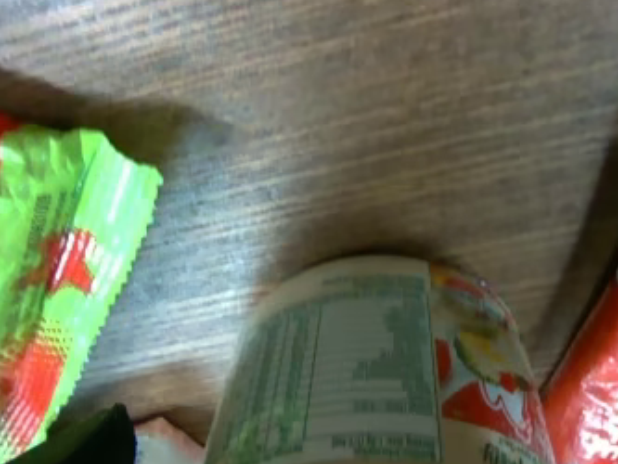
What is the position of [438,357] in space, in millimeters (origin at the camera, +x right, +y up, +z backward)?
(22, -21, -100)

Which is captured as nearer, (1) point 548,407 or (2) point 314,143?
(2) point 314,143

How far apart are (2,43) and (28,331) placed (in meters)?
0.057

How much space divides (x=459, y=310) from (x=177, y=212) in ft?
0.198

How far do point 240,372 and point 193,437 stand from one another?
2.63 inches

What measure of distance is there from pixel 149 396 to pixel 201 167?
0.073m

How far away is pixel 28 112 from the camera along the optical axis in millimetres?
118

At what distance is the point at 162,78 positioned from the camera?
0.364 ft

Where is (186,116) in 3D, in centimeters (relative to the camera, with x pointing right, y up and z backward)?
(-2.2, 2.1, -11.5)

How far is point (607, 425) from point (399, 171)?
78 mm

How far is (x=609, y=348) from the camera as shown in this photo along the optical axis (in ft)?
0.400

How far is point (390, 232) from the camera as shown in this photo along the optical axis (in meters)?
0.125

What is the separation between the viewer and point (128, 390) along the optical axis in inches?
6.46

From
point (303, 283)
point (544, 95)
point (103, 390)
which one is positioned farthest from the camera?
point (103, 390)

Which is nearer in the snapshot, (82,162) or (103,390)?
(82,162)

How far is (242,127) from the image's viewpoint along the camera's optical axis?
11.5 centimetres

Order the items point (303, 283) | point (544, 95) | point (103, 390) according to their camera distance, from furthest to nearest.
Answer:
point (103, 390)
point (303, 283)
point (544, 95)

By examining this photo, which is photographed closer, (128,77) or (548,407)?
(128,77)

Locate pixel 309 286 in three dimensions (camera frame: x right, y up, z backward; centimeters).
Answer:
(0.1, -1.1, -12.3)

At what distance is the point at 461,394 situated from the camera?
9.5 cm

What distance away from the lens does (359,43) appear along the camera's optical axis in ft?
0.338

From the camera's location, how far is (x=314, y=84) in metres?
0.108

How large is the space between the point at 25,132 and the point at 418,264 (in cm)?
7.5
